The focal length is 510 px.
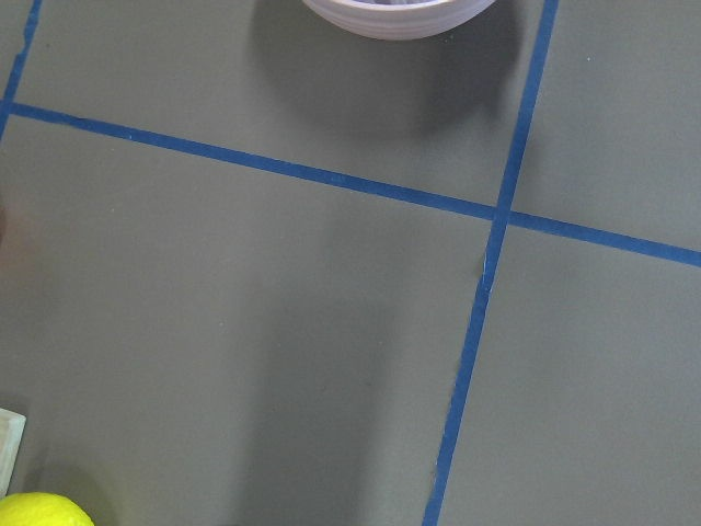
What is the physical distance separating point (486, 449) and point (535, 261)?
0.446 ft

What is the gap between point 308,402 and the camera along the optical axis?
365 mm

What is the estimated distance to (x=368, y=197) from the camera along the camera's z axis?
1.230ft

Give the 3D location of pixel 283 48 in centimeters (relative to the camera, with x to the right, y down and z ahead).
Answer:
(-5.3, -16.5, 39.2)

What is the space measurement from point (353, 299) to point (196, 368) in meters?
0.127

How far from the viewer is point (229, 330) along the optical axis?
1.233 ft

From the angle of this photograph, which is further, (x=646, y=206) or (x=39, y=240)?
(x=39, y=240)

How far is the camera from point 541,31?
1.227 ft

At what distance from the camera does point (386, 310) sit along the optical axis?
0.366m

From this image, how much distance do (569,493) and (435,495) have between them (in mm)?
90

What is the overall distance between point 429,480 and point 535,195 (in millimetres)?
214

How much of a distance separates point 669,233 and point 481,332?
0.485ft

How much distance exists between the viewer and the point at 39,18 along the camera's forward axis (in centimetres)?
41.6

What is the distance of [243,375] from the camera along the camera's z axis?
37.2 cm

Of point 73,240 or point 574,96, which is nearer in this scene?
point 574,96

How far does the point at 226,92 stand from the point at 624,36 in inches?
11.79

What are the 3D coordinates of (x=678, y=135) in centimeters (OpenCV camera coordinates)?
(23.2, -8.9, 35.8)

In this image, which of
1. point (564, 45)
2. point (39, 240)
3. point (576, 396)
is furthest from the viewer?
point (39, 240)

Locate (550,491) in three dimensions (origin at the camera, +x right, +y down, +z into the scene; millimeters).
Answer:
(135, 157, 345)

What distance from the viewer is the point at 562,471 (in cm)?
34.5

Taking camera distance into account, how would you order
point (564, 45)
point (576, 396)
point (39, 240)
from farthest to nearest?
point (39, 240)
point (564, 45)
point (576, 396)

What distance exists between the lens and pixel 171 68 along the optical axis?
40.0cm

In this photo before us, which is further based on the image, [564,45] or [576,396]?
[564,45]
